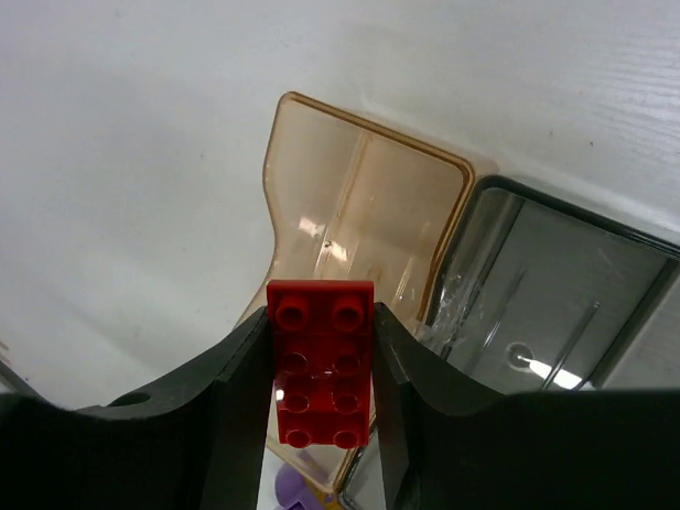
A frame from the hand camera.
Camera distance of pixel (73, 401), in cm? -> 44.4
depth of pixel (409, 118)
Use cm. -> 20.6
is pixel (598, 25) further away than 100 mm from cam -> yes
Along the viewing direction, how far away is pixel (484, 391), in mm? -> 75
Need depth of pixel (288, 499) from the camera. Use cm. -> 26.6
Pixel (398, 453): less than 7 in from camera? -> yes
